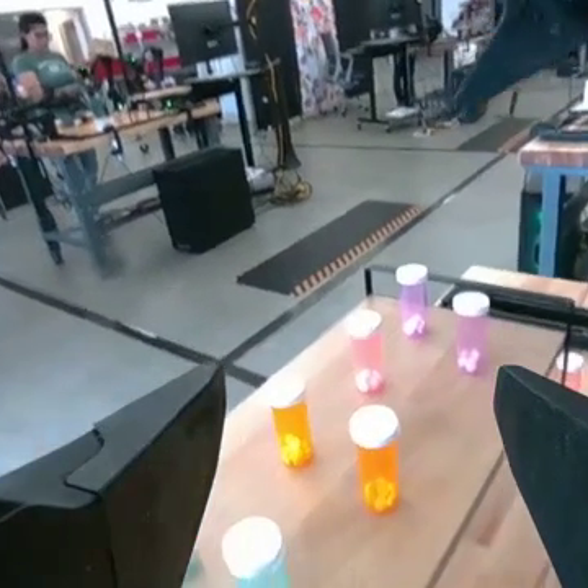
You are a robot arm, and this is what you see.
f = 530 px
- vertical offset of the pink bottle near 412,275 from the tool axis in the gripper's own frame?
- The gripper should go 8.2 centimeters down.
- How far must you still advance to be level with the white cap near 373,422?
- 15.5 centimeters from the fingertips.
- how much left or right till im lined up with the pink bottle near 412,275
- Looks like 6.5 centimeters to the right.
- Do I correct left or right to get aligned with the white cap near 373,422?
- That's right.
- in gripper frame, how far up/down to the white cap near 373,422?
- Move 10.9 centimeters down.
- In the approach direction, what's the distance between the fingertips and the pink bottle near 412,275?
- 34.1 centimeters from the fingertips.
